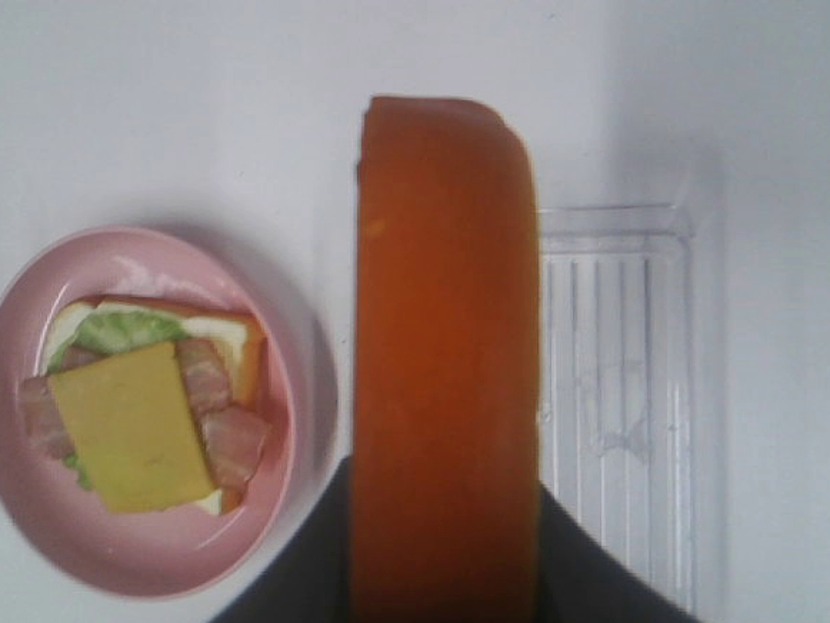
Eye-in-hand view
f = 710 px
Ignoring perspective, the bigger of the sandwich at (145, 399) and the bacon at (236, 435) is the sandwich.
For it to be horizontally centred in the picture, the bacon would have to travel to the right.
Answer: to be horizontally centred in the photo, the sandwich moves right.
